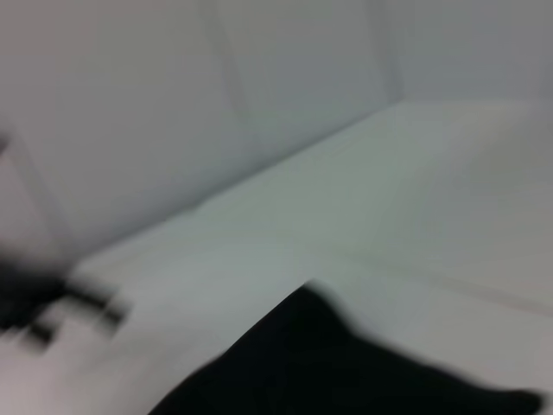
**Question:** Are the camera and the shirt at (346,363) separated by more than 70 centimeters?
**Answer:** no

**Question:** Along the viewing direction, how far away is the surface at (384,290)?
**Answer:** around 50.9 centimeters

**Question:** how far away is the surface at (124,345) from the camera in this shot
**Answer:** around 52.7 centimeters

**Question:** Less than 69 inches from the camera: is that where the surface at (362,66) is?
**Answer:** yes

